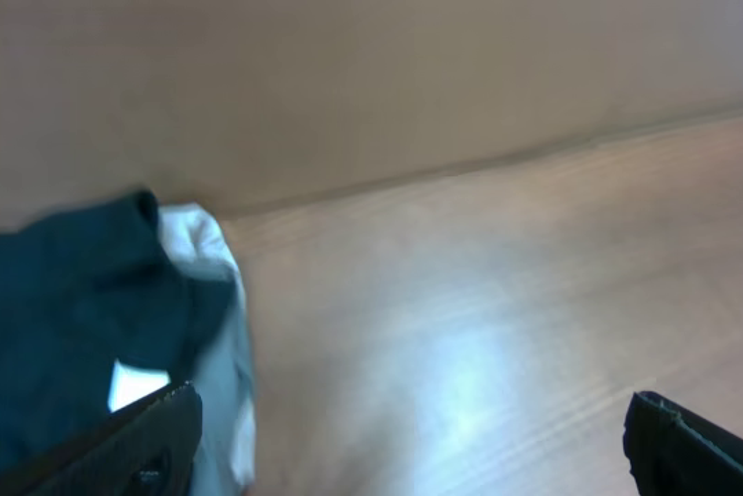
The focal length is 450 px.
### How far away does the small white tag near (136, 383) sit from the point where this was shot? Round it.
about 25 cm

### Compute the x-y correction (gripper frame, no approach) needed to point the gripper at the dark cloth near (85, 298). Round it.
left: 20 cm; down: 7 cm

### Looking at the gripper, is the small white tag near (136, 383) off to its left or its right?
left

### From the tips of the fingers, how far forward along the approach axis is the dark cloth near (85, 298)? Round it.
about 16 cm

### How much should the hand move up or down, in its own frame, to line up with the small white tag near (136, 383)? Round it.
down: 11 cm

